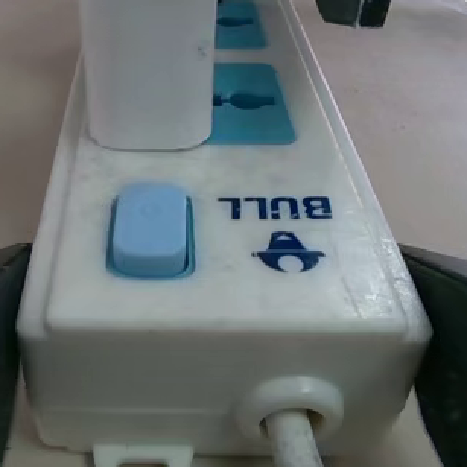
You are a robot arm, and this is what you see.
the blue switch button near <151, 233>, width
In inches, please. It measures about 0.5in.
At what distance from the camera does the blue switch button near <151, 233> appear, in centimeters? Depth: 9.2cm.
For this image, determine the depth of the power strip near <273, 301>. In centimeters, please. Its depth is about 8.6cm.
